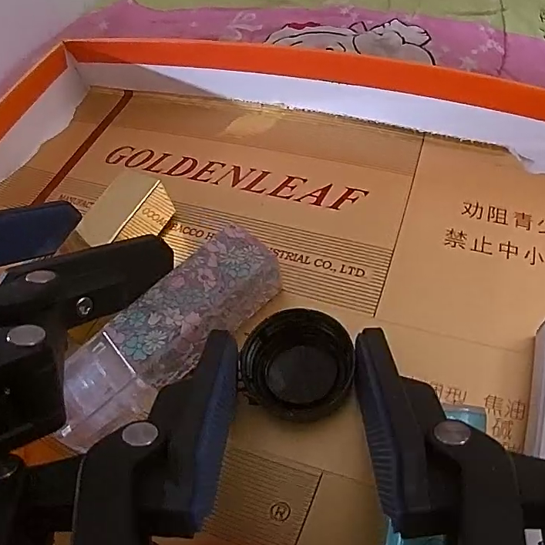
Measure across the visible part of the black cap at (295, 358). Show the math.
True size ≈ 3.1 cm
Edge pixels: (295, 308), (295, 422)
Size in pixels = 422 - 308 = 114 px
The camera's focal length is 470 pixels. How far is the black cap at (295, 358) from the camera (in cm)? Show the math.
Depth = focal length · true size / size in pixels = 470 · 3.1 / 114 = 12.8 cm
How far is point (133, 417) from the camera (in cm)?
11.9
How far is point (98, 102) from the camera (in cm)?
22.8
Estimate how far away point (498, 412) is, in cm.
11.5
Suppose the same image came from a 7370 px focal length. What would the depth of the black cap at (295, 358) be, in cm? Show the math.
Depth = focal length · true size / size in pixels = 7370 · 3.1 / 114 = 200.4 cm
